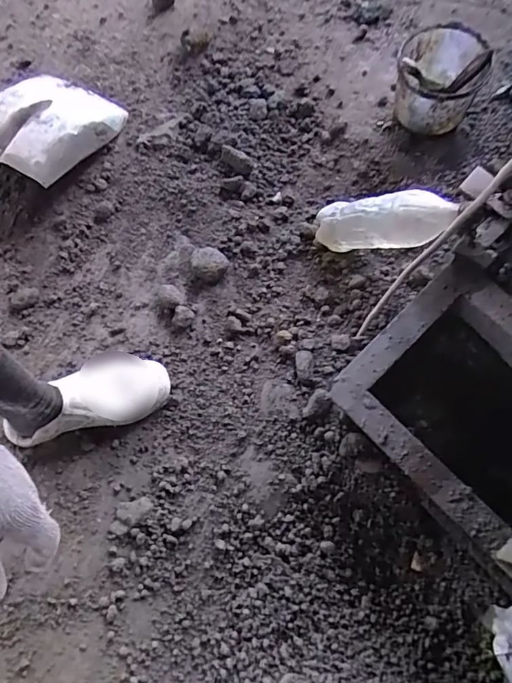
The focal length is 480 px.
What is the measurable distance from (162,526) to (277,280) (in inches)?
16.97

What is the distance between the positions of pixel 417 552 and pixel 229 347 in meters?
0.414

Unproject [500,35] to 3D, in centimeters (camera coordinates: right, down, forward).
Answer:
(49.0, -61.3, 96.5)

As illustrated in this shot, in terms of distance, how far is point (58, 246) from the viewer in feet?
2.920

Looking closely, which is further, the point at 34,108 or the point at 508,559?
the point at 34,108

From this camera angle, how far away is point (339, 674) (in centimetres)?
63.4

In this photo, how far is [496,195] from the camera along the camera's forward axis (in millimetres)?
655

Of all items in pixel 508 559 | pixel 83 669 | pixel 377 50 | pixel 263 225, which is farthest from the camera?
pixel 377 50

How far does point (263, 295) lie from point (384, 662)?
55.8cm

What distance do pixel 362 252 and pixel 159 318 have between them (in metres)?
0.369

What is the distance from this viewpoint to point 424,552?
0.685m

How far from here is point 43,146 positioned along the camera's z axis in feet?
2.814

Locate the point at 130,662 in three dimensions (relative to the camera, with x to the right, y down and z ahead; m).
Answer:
(-0.172, 0.440, 0.660)

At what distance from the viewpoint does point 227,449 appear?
28.50 inches

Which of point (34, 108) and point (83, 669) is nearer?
point (83, 669)

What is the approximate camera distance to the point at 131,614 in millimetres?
677

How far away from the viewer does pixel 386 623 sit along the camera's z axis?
664mm

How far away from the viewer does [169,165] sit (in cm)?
92.3

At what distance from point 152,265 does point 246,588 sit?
544 millimetres

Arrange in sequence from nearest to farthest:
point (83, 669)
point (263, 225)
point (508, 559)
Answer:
point (508, 559), point (83, 669), point (263, 225)

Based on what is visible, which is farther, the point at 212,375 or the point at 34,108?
the point at 34,108

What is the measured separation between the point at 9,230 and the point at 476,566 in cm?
95.6

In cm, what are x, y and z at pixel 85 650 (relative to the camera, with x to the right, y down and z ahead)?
(-23.6, 42.7, 66.7)
